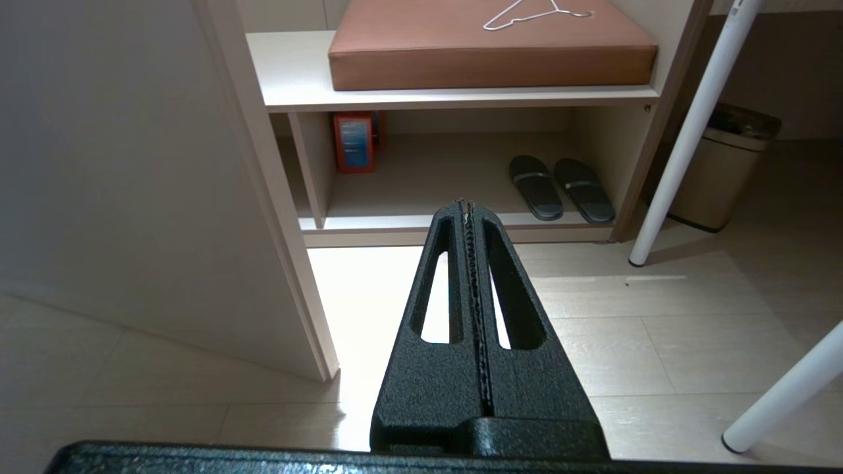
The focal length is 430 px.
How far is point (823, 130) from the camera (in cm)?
144.9
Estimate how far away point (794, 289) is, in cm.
97.8
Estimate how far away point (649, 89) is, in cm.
89.6
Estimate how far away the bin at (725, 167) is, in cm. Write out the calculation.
Physical size ≈ 31.4 cm
Endpoints: (698, 228), (751, 110)
Size in pixels = sqrt((751 - 698)^2 + (228 - 110)^2) = 129 px
Distance from the camera = focal length * physical size / size in pixels = 430 * 31.4 / 129 = 104.7 cm
